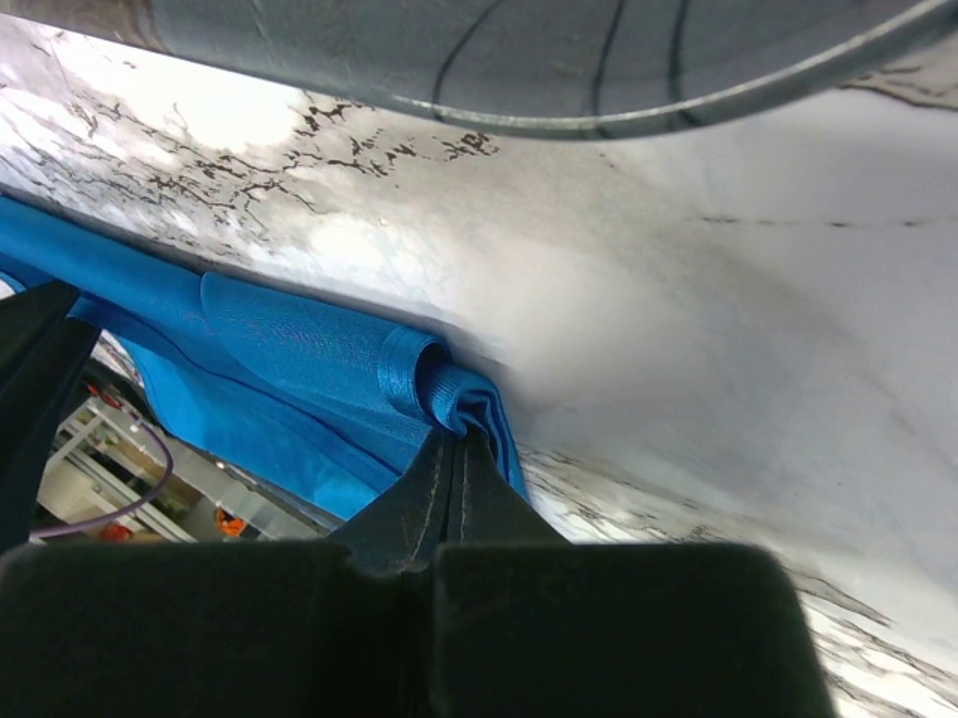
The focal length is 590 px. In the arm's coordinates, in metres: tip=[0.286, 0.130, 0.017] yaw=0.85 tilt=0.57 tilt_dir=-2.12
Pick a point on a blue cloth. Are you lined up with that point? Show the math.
Blue cloth: at (361, 404)
Where the gripper would land: (470, 423)
Gap right in the image ~ -0.024 m
Gap up in the image ~ 0.009 m
Image right, in the arm's axes = (cos(yaw), sin(yaw)) = (cos(0.85), sin(0.85)) = (0.660, 0.751)
Image up, in the arm's axes = (-sin(yaw), cos(yaw)) = (-0.751, 0.660)
Move = gap right * image right + gap up * image up = -0.024 * (0.660, 0.751) + 0.009 * (-0.751, 0.660) = (-0.023, -0.012) m
Target = tip + move = (0.286, 0.130) + (-0.023, -0.012) = (0.263, 0.118) m
Length of the move = sqrt((-0.023)**2 + (-0.012)**2) = 0.026 m
Lined up (within 0.02 m)? 0.026 >= 0.02, so no
